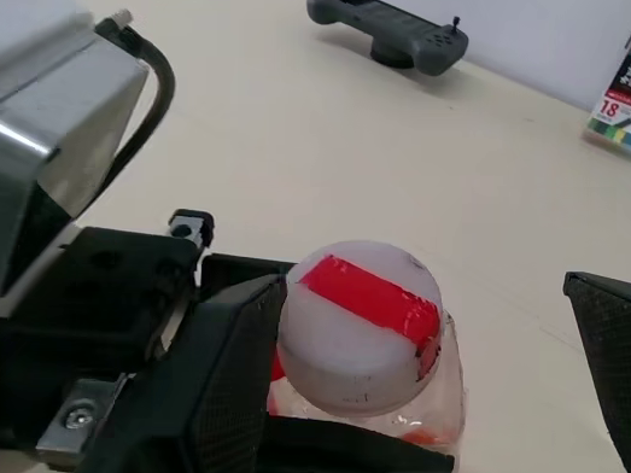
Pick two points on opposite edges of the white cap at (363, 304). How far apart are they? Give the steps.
True size: about 4.0 cm
Edges: (349, 417), (372, 242)
Size in pixels = sqrt((372 - 349)^2 + (417 - 242)^2) = 177 px
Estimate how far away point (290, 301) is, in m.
0.107
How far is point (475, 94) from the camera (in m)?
0.596
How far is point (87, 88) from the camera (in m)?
0.084
